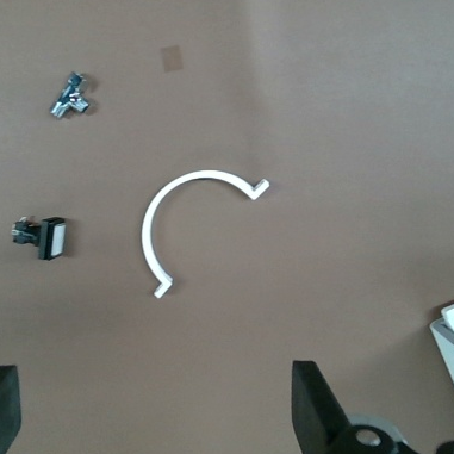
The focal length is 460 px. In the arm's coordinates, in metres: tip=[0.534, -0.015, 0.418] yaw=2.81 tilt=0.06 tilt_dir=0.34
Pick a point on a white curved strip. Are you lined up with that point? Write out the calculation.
White curved strip: pixel (149, 229)
Spot straight below the gripper: (195, 204)
Error right in the picture ≈ -0.058 m
Error up in the picture ≈ -0.028 m
Picture right, in the arm's axes = (cos(yaw), sin(yaw)) = (cos(2.81), sin(2.81)) = (-0.946, 0.326)
Picture up, in the arm's axes = (-sin(yaw), cos(yaw)) = (-0.326, -0.946)
Move = error right · picture right + error up · picture up = -0.058 · (-0.946, 0.326) + (-0.028) · (-0.326, -0.946) = (0.064, 0.008) m
Target = tip + move = (0.534, -0.015) + (0.064, 0.008) = (0.598, -0.007) m
Length of the move = √(0.064² + 0.008²) = 0.064 m
Lined up (within 0.02 m)? 0.064 ≥ 0.02, so no
